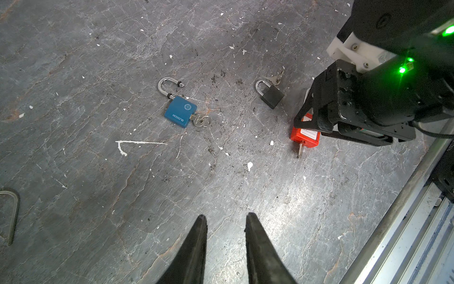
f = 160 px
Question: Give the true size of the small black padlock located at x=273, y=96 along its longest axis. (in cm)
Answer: Roughly 5.1cm at its longest.

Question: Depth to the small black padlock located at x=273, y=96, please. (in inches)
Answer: I'd estimate 10.7in.

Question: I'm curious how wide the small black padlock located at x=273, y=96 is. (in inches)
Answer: About 1.3in across.

